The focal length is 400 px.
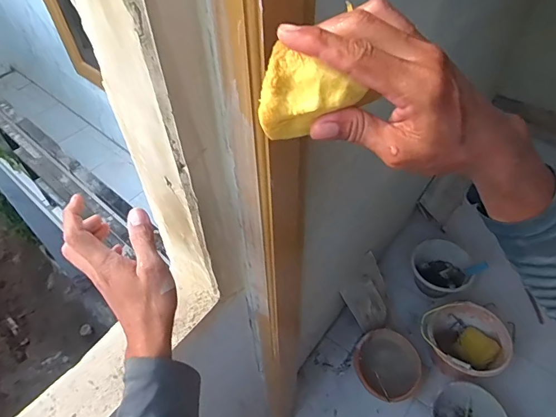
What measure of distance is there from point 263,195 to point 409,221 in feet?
4.43

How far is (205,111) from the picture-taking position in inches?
16.38

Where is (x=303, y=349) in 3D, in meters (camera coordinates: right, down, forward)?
(0.098, 0.542, 1.554)

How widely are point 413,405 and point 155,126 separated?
4.491 ft

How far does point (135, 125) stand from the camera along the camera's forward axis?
431 millimetres

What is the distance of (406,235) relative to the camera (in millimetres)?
1674

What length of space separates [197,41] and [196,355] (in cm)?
123.4

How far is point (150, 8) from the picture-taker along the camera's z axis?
30.4cm

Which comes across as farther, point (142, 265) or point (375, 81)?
point (142, 265)

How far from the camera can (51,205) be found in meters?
2.23

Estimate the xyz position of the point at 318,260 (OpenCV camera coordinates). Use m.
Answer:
(0.162, 0.204, 1.601)

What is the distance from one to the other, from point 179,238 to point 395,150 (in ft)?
1.26

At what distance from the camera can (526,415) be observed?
4.361ft

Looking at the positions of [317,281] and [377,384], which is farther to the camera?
[317,281]

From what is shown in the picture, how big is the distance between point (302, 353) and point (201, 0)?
4.667ft

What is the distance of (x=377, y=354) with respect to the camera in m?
1.45

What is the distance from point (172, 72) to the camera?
353mm

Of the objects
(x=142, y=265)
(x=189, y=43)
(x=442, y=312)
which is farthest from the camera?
(x=442, y=312)

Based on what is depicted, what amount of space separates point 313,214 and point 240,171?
1.13 meters

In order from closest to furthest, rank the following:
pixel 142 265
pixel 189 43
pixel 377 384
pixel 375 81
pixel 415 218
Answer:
1. pixel 375 81
2. pixel 189 43
3. pixel 142 265
4. pixel 377 384
5. pixel 415 218

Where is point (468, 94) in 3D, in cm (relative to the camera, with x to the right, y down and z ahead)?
(12.2, -7.3, 25.8)

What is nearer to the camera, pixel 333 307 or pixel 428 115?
pixel 428 115

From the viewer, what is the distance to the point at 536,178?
301 millimetres
